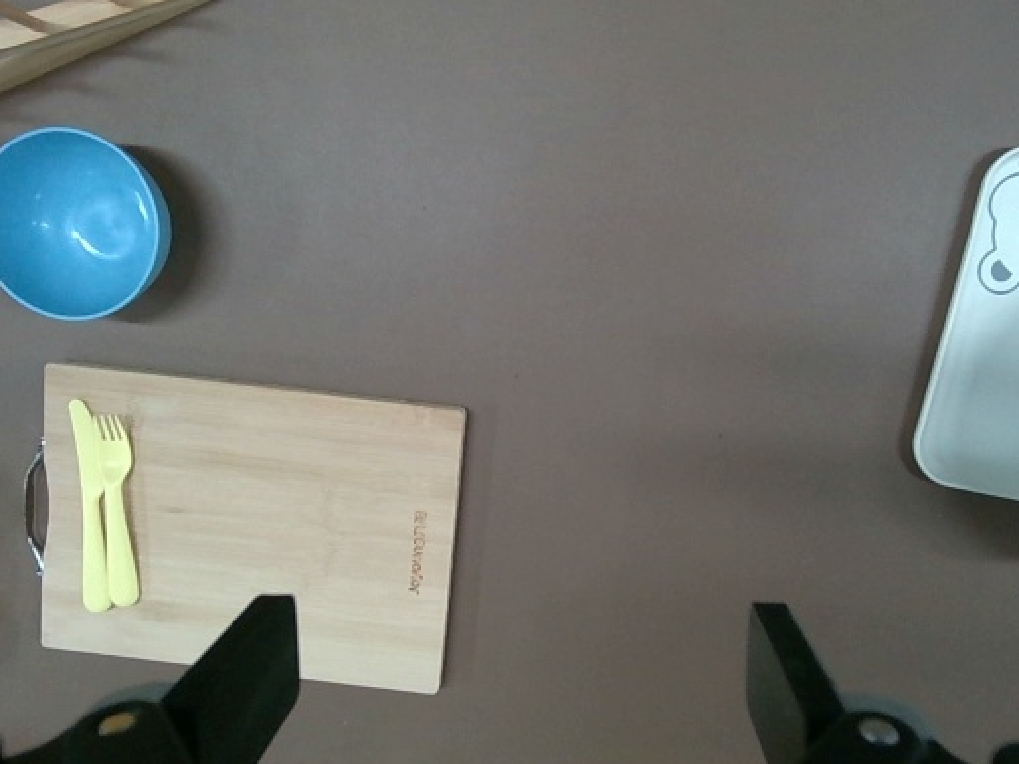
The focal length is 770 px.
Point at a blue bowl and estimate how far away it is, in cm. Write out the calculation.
Pixel: (72, 218)
Opposite edges: (3, 288), (131, 161)
Size in pixels = √((131 - 3)² + (288 - 161)²) = 180 px
True size ≈ 13.0 cm
Distance = focal length × true size / size in pixels = 770 × 13.0 / 180 = 55.6 cm
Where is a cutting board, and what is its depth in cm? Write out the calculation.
Pixel: (264, 489)
Opposite edges: (50, 506), (451, 551)
Size in pixels = √((451 - 50)² + (551 - 506)²) = 404 px
True size ≈ 32.4 cm
Distance = focal length × true size / size in pixels = 770 × 32.4 / 404 = 61.8 cm
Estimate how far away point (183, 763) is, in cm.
9.4
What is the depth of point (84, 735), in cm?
10.2
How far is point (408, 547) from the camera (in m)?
0.609
